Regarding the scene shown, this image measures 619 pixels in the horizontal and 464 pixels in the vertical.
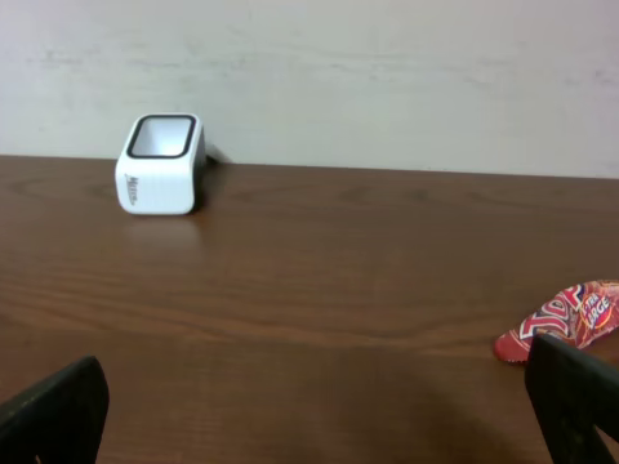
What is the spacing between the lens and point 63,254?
420 mm

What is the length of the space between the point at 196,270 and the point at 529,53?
0.477 metres

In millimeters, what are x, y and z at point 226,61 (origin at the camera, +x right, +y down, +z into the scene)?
(-111, -228, 554)

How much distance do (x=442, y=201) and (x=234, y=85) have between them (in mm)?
319

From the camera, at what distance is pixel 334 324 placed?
1.123ft

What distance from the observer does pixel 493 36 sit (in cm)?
51.5

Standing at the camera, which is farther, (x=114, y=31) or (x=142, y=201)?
(x=114, y=31)

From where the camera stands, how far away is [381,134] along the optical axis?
0.587 metres

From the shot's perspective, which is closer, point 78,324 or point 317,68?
point 78,324

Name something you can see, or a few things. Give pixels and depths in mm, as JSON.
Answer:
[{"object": "red wrapper", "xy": [578, 313], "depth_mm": 318}, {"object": "scanner", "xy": [161, 164], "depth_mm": 464}]

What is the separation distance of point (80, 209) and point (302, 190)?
27.4 centimetres

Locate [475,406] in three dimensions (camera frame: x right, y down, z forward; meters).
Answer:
(0.110, 0.116, 0.278)

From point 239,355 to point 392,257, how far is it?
0.622 ft

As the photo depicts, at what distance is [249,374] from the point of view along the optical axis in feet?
0.976

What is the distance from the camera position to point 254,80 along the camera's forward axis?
563 millimetres

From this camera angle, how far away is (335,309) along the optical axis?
0.356 metres

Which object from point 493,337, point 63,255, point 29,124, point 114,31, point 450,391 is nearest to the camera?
point 450,391

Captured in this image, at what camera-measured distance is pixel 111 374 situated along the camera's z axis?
0.970ft
